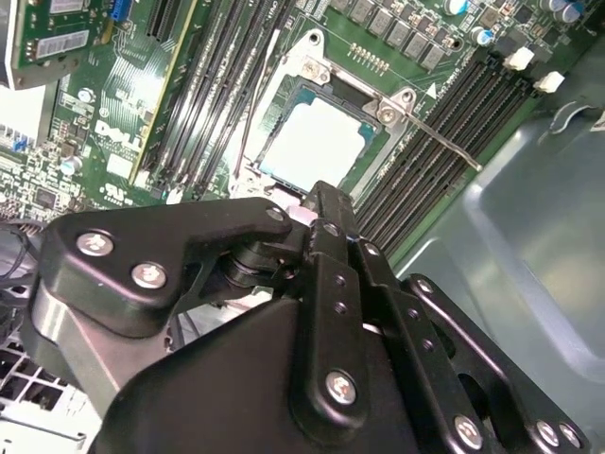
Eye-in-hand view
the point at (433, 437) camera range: 0.065 m
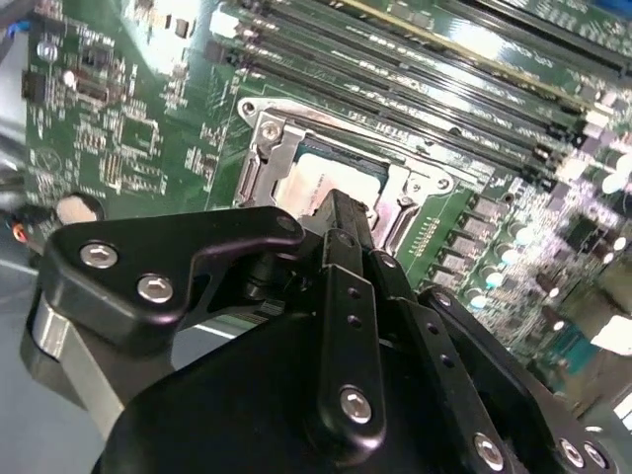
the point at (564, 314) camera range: 0.204 m
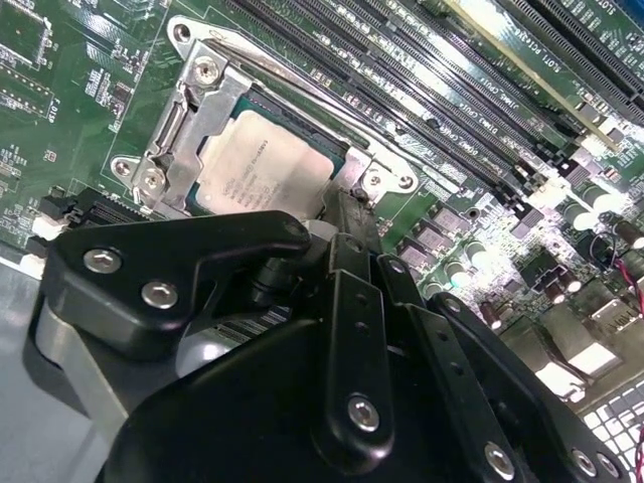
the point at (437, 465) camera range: 0.068 m
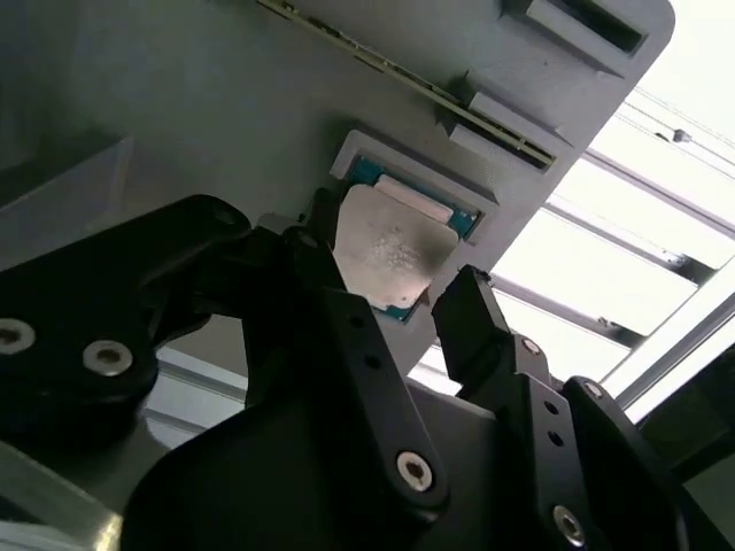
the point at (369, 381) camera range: 0.073 m
